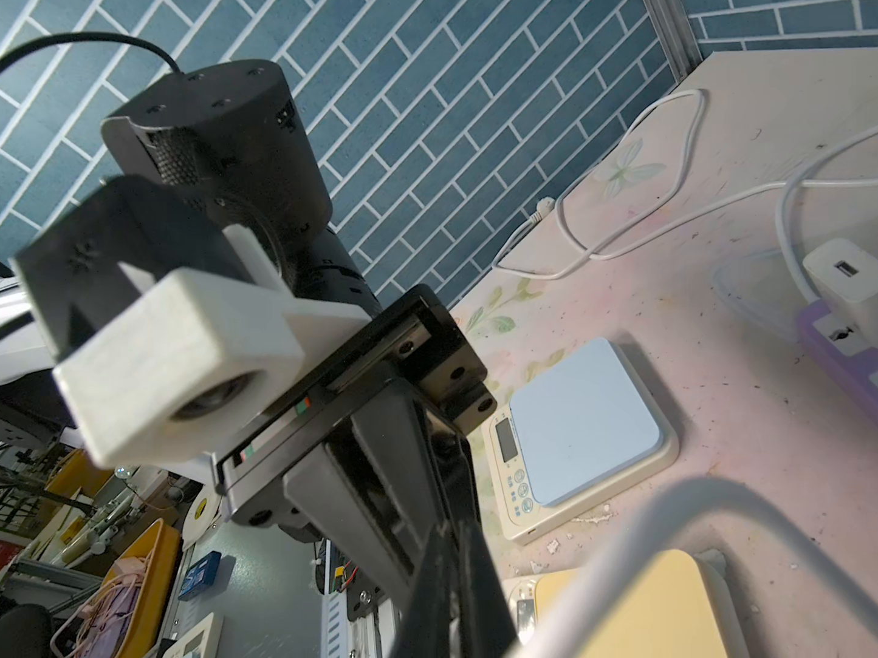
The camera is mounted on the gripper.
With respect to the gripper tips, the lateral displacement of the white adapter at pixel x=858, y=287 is 0.25 m right.
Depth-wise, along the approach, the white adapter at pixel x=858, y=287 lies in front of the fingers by 0.16 m.
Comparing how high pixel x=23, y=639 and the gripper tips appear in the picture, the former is lower.
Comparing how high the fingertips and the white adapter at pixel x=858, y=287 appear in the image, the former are lower.
